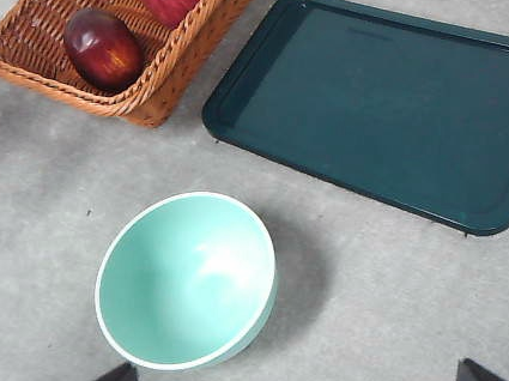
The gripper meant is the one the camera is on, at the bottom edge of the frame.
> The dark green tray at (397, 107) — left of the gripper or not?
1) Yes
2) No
2
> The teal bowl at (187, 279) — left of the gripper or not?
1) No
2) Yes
2
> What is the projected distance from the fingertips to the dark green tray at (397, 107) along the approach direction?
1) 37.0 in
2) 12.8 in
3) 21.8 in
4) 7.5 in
2
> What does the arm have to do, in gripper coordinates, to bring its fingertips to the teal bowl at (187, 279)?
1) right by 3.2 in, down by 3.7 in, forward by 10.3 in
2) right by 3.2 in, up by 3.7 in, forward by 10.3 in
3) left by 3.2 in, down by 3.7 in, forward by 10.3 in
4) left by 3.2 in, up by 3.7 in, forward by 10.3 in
3
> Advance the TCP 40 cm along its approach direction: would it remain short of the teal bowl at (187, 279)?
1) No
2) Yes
1
